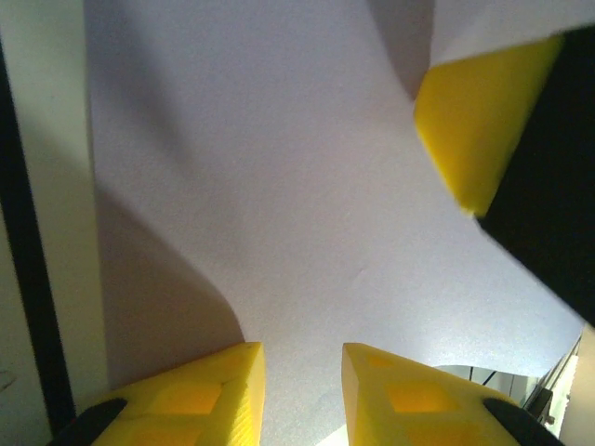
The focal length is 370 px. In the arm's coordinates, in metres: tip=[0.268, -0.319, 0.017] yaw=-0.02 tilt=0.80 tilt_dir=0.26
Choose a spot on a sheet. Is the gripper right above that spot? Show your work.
Sheet: at (280, 186)
Going straight down, the gripper lands at: (276, 344)
Error right in the picture ≈ 0.001 m
Error up in the picture ≈ 0.043 m
Picture right, in the arm's axes = (cos(yaw), sin(yaw)) = (cos(-0.02), sin(-0.02)) = (1.000, -0.020)
Picture up, in the arm's axes = (-sin(yaw), cos(yaw)) = (0.020, 1.000)
Move = error right · picture right + error up · picture up = 0.001 · (1.000, -0.020) + 0.043 · (0.020, 1.000) = (0.002, 0.043) m
New position = tip + move = (0.268, -0.319) + (0.002, 0.043) = (0.270, -0.276) m
Length of the move = √(0.002² + 0.043²) = 0.043 m
Lined up (within 0.02 m)? 0.043 ≥ 0.02, so no
